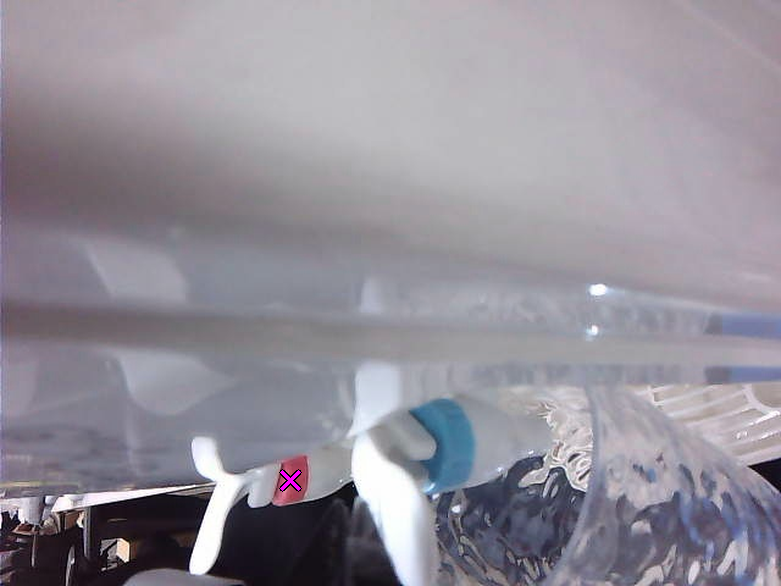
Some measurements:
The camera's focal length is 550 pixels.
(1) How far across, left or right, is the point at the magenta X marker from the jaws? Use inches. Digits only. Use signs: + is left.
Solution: +1.4
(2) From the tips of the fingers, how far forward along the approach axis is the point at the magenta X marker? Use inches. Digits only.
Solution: 3.5
